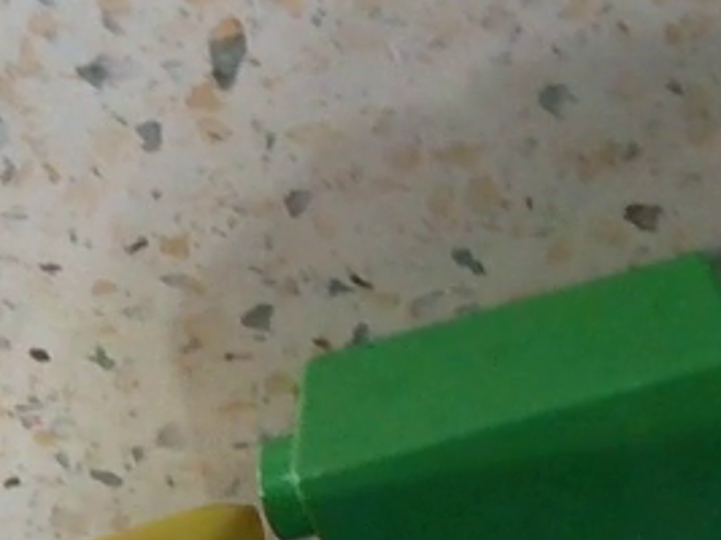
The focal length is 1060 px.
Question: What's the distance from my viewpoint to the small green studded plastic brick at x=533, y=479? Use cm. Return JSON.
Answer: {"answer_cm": 8.8}

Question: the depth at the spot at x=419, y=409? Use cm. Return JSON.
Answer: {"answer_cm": 9.0}

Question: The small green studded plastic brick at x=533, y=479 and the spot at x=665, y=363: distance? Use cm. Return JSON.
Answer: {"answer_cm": 1.5}

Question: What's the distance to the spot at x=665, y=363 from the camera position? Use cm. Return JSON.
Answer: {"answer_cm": 8.4}

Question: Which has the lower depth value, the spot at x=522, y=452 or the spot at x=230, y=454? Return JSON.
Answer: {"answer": "spot at x=522, y=452"}

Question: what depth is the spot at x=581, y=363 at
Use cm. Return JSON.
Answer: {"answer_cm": 8.7}

